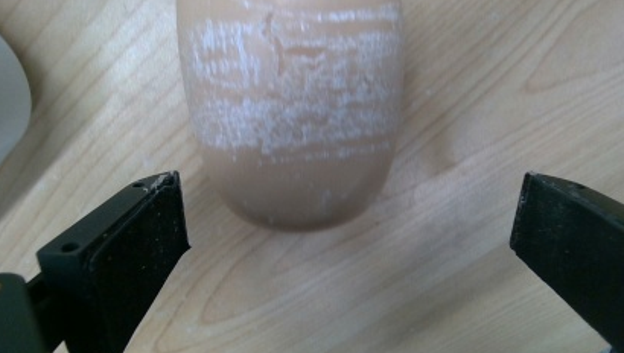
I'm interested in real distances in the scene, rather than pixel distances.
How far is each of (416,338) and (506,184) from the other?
0.075 meters

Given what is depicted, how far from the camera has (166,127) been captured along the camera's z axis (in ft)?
0.358

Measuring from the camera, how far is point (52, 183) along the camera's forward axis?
0.117 m

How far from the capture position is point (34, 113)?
0.355ft

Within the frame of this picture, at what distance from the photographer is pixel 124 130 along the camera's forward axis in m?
0.110

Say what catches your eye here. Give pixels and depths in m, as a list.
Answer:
- light wooden table (448, 298): 0.134 m

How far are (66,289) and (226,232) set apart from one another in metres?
0.066

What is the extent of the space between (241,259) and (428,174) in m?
0.076

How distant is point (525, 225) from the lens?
0.086 metres

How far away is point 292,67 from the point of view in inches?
3.02

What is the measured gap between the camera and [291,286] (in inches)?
5.17

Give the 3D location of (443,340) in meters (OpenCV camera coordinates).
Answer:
(0.057, 0.071, 0.142)

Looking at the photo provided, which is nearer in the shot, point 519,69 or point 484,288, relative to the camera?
point 519,69

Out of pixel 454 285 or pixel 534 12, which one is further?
pixel 454 285

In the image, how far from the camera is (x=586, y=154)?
4.44 inches

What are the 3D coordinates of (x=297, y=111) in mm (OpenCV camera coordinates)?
(-4, -16, 81)

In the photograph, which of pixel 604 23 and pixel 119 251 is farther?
pixel 604 23

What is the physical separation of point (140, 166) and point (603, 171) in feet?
0.531
